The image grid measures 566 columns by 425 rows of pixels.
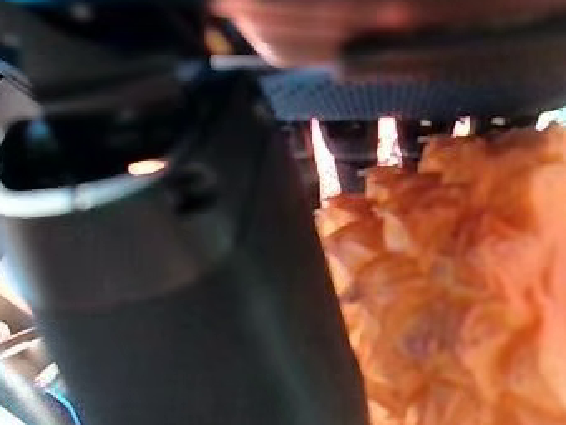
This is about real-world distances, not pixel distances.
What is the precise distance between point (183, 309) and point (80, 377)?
0.021m

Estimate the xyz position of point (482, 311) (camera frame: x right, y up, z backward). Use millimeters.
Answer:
(32, -16, -76)

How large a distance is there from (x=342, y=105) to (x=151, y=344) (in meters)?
0.043

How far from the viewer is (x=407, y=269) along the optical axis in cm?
8.4

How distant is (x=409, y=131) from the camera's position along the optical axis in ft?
0.306

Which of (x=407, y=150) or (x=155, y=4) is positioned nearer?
(x=155, y=4)

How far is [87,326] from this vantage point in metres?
0.070

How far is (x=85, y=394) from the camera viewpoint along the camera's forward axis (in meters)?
0.076

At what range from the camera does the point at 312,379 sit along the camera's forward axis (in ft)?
0.244

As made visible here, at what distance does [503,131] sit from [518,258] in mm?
23

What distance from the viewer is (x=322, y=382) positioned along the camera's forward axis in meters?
0.076

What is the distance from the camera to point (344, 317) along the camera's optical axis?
82 mm

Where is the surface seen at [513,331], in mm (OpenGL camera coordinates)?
(36, -19, -73)

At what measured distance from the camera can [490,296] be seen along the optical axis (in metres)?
0.075

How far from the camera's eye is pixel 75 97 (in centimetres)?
6.4

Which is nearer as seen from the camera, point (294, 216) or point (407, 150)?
point (294, 216)

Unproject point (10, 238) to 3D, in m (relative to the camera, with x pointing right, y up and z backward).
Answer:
(-0.032, -0.003, -0.068)

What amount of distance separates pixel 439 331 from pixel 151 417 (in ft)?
0.151

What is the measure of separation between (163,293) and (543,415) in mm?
61

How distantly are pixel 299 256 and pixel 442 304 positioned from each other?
27mm
